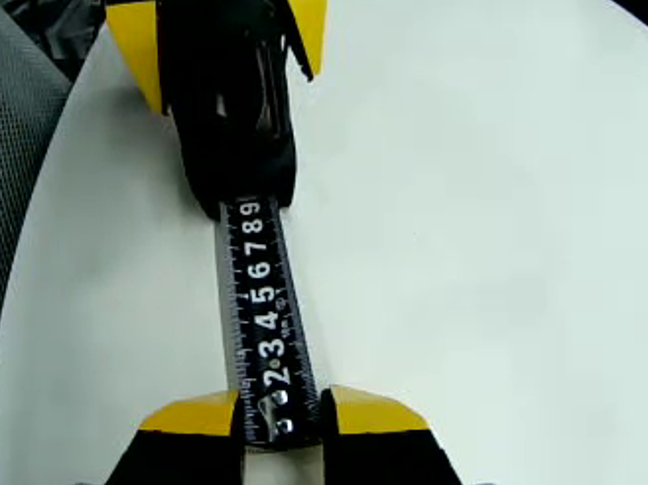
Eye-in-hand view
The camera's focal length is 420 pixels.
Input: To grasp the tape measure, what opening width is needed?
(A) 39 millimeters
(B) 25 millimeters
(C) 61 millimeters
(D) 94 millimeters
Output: B
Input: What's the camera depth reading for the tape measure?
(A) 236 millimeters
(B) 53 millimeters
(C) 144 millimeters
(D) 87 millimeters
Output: C
